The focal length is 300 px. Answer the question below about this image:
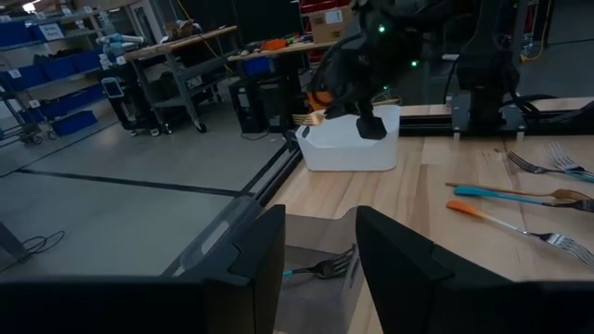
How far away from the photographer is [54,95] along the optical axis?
185.74 inches

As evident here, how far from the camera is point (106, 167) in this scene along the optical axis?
3193 millimetres

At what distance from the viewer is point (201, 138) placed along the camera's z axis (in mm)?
3329

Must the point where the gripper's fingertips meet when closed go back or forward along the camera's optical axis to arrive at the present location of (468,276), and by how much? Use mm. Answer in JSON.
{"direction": "back", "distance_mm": 50}

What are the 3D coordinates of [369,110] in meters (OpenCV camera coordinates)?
(0.115, -0.096, 0.488)

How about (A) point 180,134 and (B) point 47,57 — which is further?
(B) point 47,57

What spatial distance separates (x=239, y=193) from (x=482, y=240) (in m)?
1.947

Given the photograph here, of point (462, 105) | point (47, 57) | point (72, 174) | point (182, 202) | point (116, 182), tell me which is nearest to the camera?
point (462, 105)

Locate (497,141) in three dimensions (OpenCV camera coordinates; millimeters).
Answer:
(379, -54, 570)

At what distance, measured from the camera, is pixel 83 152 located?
3.786 m

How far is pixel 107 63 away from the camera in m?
3.519

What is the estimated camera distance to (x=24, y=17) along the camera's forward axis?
4321mm

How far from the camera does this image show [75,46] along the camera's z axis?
4.881 meters

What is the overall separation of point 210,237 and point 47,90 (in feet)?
19.138

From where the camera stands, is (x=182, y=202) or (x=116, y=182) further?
(x=116, y=182)

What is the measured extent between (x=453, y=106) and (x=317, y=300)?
551 millimetres

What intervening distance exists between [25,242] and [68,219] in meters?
0.289

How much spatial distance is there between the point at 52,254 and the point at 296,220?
2.358 m

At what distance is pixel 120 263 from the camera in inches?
70.25

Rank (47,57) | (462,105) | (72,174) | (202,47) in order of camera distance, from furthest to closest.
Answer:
(47,57)
(202,47)
(72,174)
(462,105)

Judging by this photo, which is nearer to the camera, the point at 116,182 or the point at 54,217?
the point at 54,217

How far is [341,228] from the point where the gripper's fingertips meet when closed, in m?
0.284

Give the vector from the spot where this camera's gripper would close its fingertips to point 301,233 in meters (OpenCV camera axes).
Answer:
(-0.007, 0.070, 0.310)

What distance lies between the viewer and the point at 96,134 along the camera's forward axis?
14.375 ft

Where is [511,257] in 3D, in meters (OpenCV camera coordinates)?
(0.251, 0.103, 0.350)

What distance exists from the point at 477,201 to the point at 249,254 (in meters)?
0.467

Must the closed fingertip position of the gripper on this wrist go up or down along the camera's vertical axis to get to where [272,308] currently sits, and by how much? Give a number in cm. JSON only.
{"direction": "down", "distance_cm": 1.8}
